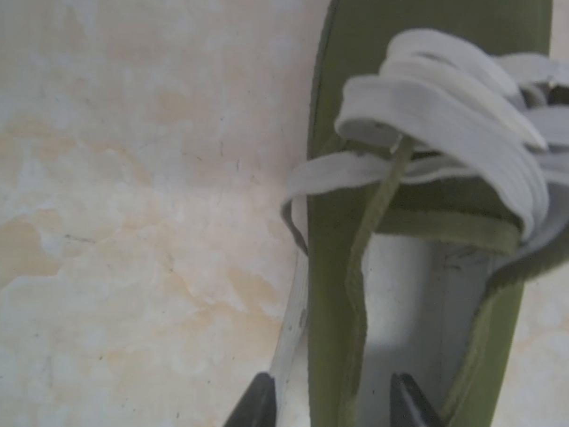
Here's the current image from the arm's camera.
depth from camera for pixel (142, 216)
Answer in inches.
6.3

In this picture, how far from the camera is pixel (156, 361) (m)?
0.166

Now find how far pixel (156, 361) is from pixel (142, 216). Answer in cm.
6.7

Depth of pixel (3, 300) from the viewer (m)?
0.165

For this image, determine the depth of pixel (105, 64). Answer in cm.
15.4

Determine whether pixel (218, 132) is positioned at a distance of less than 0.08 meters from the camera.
no

